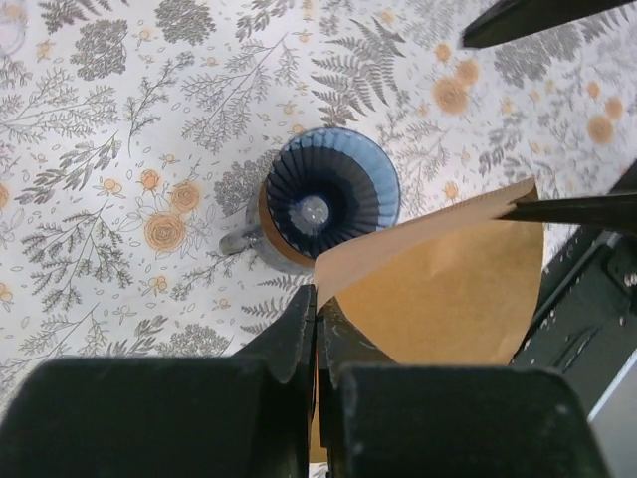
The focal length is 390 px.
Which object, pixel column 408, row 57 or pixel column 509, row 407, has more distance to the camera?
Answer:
Pixel column 408, row 57 is further.
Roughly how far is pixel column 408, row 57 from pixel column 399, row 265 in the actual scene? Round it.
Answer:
Roughly 39 cm.
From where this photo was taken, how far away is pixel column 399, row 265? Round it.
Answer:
It's 17 cm away.
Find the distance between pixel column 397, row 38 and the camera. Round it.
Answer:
Its depth is about 46 cm.
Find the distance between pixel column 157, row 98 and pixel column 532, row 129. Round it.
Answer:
~45 cm
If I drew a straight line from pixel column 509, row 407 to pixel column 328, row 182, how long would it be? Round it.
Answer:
About 30 cm apart.
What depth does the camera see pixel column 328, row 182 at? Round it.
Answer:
Estimated at 33 cm.
